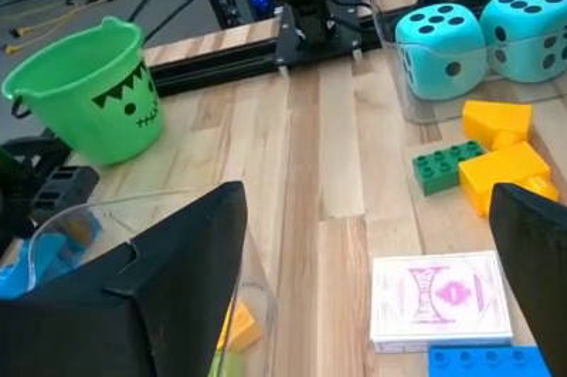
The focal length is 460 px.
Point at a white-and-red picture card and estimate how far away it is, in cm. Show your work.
Location: (441, 298)
Opposite edges: (436, 256), (442, 345)
Size in the image = √((442 − 436)² + (345 − 256)²) = 89 px
Actual size ≈ 6.4 cm
Depth = focal length × actual size ÷ size in the image = 460 × 6.4 ÷ 89 = 33.1 cm
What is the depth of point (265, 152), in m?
0.531
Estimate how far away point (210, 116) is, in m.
0.619
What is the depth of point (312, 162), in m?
0.496
